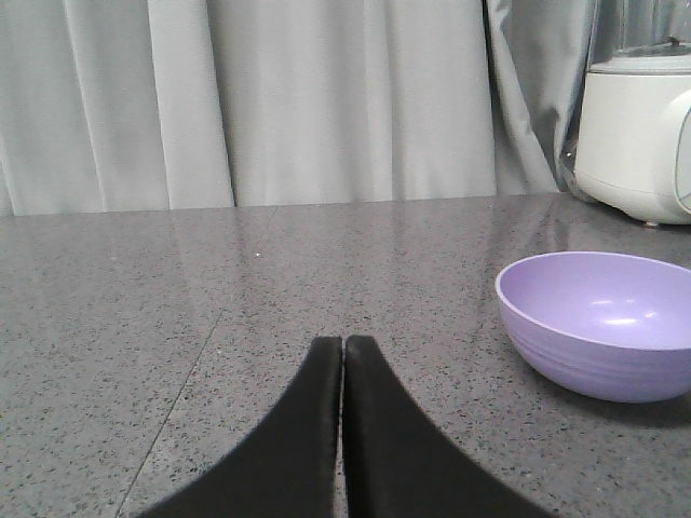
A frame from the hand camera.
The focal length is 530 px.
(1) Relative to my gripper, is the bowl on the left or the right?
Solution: right
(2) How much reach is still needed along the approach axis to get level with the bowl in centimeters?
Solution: 22.0 centimetres
